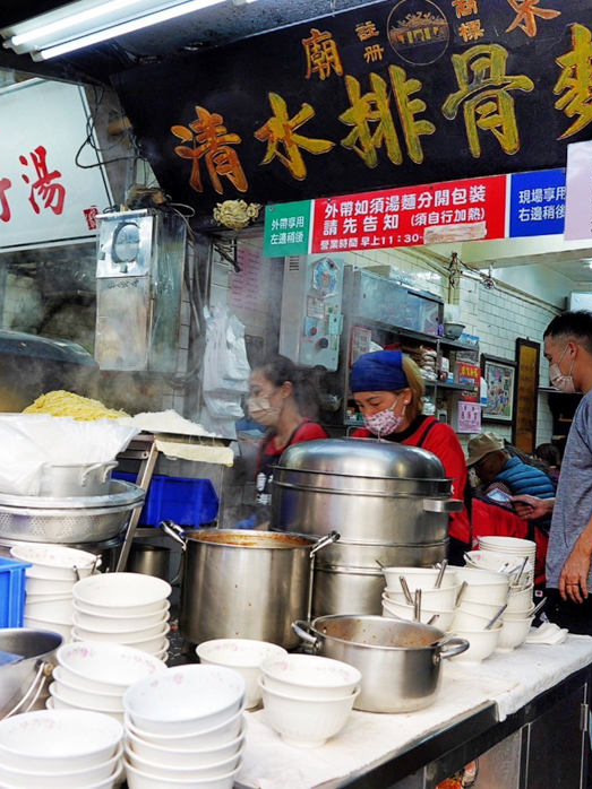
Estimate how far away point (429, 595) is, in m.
2.205
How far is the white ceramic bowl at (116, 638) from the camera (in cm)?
173.2
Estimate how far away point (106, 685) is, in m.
1.537
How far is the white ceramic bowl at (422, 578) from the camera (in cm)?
220.3
